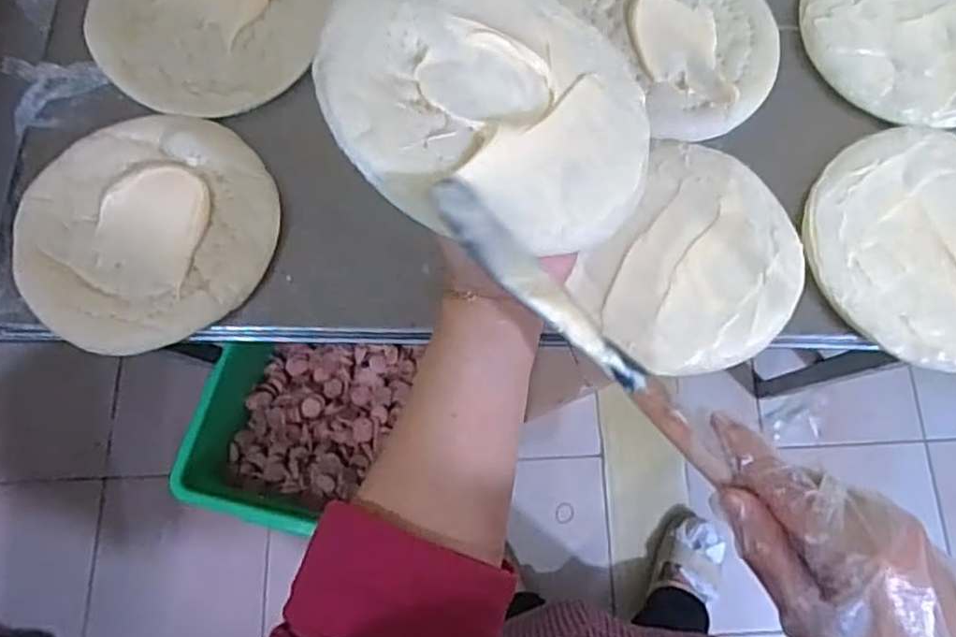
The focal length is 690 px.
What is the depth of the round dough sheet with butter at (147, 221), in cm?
55.9
